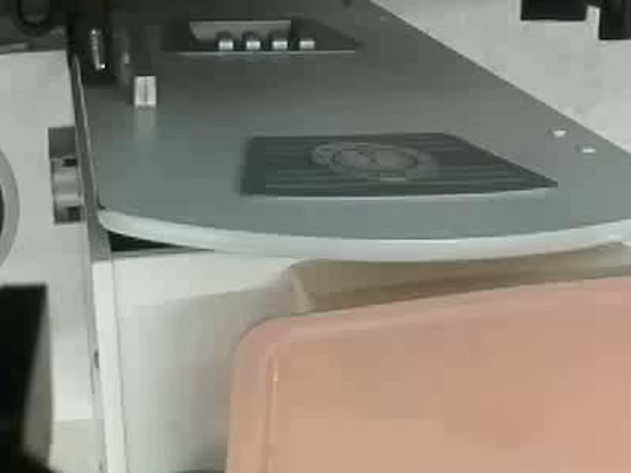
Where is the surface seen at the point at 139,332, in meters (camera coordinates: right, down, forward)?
(-0.075, 0.041, 0.491)

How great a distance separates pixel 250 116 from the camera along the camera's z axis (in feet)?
1.987

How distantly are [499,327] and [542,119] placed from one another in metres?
0.194

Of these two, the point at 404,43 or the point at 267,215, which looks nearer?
the point at 267,215

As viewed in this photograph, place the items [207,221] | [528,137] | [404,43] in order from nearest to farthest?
[207,221], [528,137], [404,43]

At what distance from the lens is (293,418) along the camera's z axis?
0.449 m

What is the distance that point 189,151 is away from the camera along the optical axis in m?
0.546

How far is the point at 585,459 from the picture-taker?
48.3cm

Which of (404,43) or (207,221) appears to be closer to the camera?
(207,221)

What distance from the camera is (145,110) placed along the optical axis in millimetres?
614

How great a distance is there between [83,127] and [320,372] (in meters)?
0.236

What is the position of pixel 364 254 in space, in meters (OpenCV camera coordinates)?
(0.018, 0.007, 0.446)

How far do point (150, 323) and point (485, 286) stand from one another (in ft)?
0.454

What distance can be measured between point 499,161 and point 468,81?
0.169 m

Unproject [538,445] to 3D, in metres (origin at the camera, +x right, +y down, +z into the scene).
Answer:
(0.086, 0.082, 0.476)

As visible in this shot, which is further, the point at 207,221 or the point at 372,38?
the point at 372,38

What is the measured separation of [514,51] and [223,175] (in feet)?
3.000

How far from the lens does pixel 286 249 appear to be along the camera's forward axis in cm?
44.5

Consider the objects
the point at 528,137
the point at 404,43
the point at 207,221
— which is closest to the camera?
the point at 207,221

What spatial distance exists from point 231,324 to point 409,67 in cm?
28.9

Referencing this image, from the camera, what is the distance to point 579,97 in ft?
4.612

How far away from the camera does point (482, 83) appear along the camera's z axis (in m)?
0.692

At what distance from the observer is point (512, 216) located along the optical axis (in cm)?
47.6
